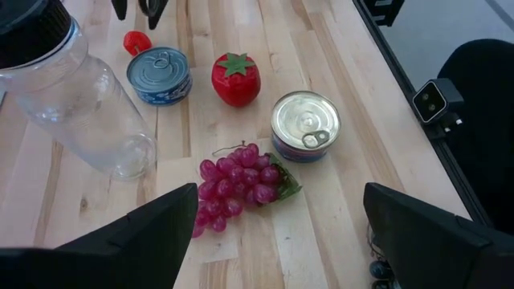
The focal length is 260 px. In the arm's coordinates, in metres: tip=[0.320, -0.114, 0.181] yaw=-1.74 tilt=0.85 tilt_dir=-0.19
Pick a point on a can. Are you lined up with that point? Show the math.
Can: at (306, 120)
Going straight down, the gripper lands at: (264, 251)
Gap right in the image: about 0.051 m
Gap up in the image: about 0.144 m
Image right, in the arm's axes = (cos(yaw), sin(yaw)) = (cos(-1.74), sin(-1.74)) = (-0.168, -0.986)
Image up, in the arm's axes = (-sin(yaw), cos(yaw)) = (0.986, -0.168)
Move = gap right * image right + gap up * image up = 0.051 * (-0.168, -0.986) + 0.144 * (0.986, -0.168) = (0.133, -0.074) m
Target = tip + move = (0.320, -0.114) + (0.133, -0.074) = (0.453, -0.188) m
Length of the move = sqrt(0.133^2 + (-0.074)^2) = 0.152 m
Lined up (within 0.02 m)? 0.152 >= 0.02, so no
